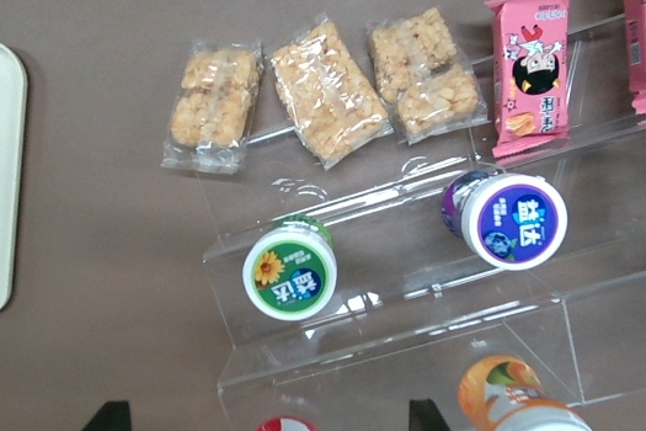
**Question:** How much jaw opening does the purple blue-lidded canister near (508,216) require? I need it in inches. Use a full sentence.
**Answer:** Edge to edge, the purple blue-lidded canister near (508,216) spans 2.1in.

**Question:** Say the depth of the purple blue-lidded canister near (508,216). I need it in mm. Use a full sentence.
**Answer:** The purple blue-lidded canister near (508,216) has a depth from the camera of 264mm.

